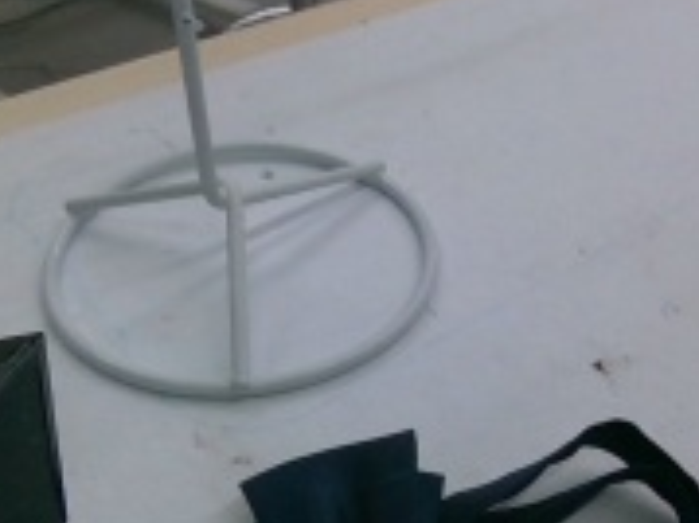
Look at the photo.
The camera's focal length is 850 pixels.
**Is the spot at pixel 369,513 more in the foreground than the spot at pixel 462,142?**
yes

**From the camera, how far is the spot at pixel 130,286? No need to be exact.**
Estimated at 0.29 metres.

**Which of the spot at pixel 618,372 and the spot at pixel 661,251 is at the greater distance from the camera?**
That's the spot at pixel 661,251.

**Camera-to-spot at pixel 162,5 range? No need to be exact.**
The spot at pixel 162,5 sits about 2.05 metres away.

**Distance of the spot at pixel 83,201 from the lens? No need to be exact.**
0.31 metres from the camera.

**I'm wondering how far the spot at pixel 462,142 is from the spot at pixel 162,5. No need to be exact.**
Roughly 1.84 metres.

